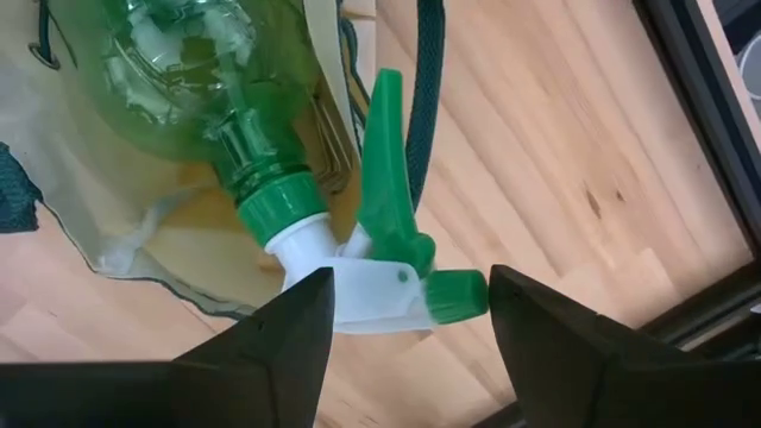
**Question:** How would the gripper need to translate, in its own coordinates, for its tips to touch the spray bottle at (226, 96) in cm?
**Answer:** left by 6.1, up by 4.8 and forward by 3.9

